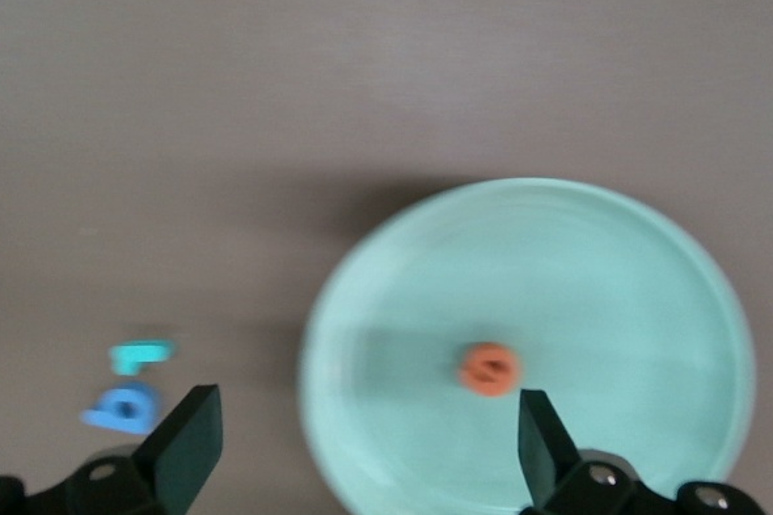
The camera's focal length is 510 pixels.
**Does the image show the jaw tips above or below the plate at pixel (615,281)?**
Below.

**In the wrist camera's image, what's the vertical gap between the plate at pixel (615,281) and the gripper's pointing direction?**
Up by 2.1 cm.

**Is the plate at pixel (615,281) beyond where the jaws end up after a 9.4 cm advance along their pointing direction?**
No.

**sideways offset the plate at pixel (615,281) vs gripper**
Right by 10.9 cm.

